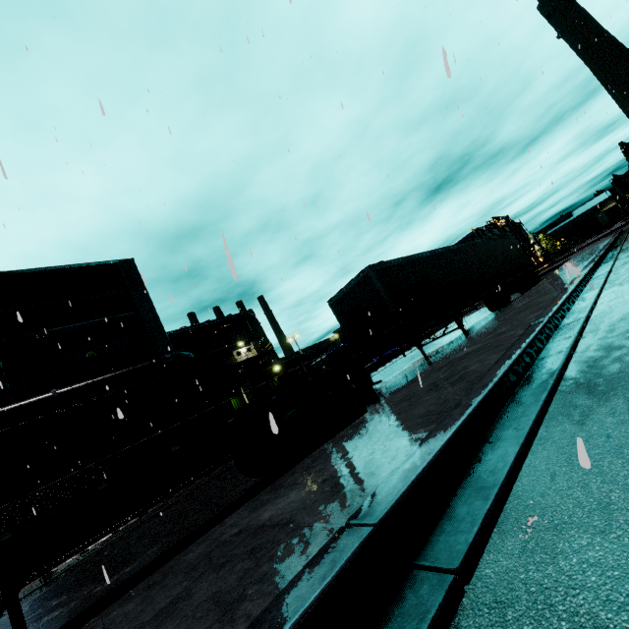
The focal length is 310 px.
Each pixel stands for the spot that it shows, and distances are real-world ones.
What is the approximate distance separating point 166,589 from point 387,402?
4.05m

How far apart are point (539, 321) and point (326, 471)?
14.0 ft

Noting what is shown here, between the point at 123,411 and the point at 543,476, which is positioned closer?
the point at 543,476

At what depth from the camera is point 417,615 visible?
136 cm

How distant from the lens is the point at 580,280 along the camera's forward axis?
25.2 ft

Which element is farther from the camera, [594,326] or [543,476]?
[594,326]

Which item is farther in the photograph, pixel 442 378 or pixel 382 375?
pixel 382 375

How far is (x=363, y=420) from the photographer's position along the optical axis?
17.4ft

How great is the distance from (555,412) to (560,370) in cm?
93

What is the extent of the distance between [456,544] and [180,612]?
1876 millimetres

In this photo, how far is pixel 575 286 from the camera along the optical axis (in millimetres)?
7133

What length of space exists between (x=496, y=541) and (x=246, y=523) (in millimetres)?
2505

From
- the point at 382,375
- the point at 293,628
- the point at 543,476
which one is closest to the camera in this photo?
the point at 293,628

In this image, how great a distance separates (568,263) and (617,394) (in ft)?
66.1

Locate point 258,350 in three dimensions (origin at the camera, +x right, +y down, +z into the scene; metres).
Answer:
(-7.63, 4.93, 43.19)

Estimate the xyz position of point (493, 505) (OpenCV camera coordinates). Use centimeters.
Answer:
(103, 110, 180)

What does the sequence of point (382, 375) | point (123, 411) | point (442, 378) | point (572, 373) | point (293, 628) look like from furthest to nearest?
point (382, 375), point (123, 411), point (442, 378), point (572, 373), point (293, 628)

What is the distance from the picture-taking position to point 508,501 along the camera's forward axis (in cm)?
186

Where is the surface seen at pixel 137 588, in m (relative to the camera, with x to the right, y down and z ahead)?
(-1.75, 2.70, 3.11)

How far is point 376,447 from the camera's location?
3.34 meters

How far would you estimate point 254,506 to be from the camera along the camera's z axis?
12.2 feet

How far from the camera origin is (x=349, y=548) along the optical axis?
170cm

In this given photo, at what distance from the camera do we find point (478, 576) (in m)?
1.48
